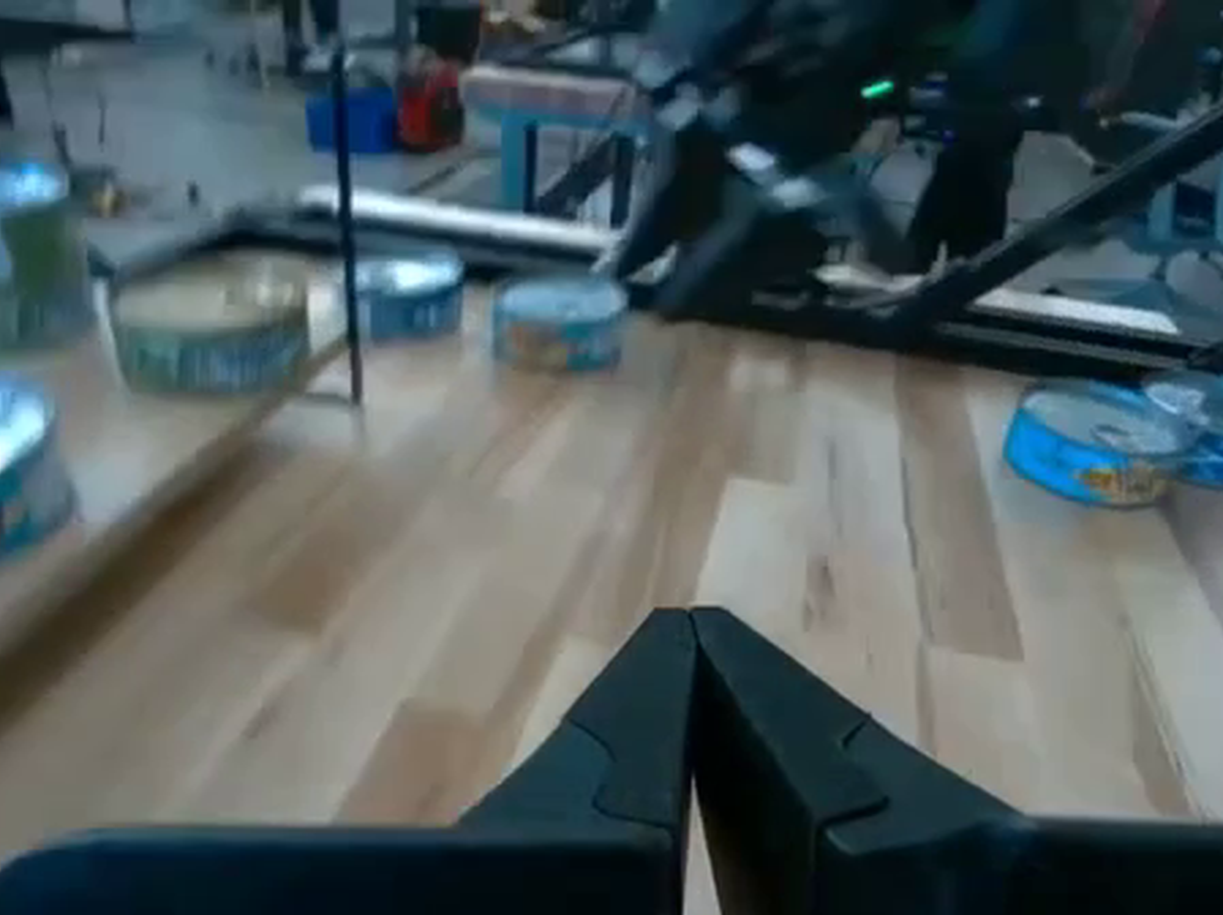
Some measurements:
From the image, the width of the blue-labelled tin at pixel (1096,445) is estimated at 3.2 inches.
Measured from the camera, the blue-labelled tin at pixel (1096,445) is 17.4 inches away.
